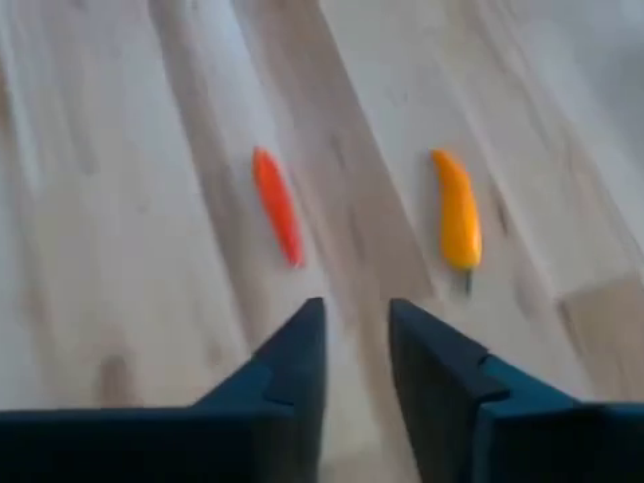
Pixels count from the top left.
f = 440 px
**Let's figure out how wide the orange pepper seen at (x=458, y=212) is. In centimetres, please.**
1.7 centimetres

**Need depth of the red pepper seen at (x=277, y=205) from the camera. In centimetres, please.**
19.9 centimetres

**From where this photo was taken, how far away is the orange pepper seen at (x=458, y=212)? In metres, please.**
0.189 metres

